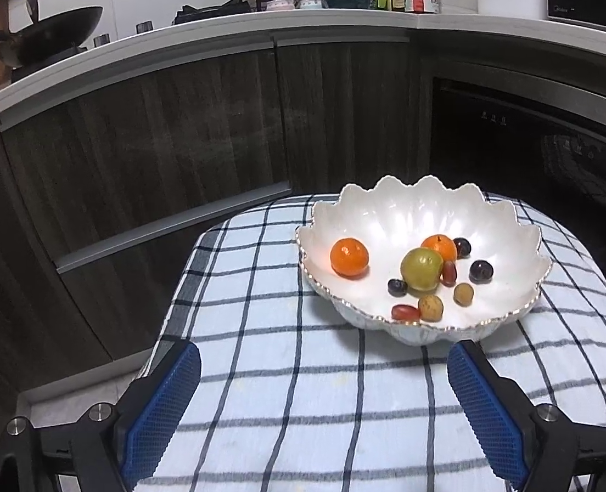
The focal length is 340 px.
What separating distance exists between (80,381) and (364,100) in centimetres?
108.7

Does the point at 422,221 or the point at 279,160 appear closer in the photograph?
the point at 422,221

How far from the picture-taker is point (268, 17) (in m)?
0.544

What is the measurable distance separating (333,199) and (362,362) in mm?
327

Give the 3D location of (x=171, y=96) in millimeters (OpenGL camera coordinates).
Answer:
(-256, 287, -570)

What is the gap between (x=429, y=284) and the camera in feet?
1.107

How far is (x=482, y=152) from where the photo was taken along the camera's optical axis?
0.692m

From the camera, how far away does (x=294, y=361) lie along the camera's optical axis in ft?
1.014

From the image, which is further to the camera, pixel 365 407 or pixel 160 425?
pixel 365 407

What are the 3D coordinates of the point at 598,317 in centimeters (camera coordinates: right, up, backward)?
(34.0, -8.2, -27.2)

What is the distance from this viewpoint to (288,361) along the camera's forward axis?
0.309m

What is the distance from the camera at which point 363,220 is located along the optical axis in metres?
0.451

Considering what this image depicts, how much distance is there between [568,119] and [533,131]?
0.090 meters

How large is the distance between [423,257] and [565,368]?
196mm

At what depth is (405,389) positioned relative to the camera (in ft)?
0.882

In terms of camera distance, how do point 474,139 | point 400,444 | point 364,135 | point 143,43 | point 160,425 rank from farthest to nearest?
1. point 364,135
2. point 474,139
3. point 143,43
4. point 400,444
5. point 160,425

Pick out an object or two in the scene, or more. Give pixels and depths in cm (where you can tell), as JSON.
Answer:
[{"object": "red grape", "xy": [405, 312], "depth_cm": 31.8}, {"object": "checked cloth", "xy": [315, 427], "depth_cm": 24.8}, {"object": "white scalloped bowl", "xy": [424, 230]}, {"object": "green apple", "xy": [421, 269], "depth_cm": 33.6}]

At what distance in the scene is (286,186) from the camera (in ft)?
2.555
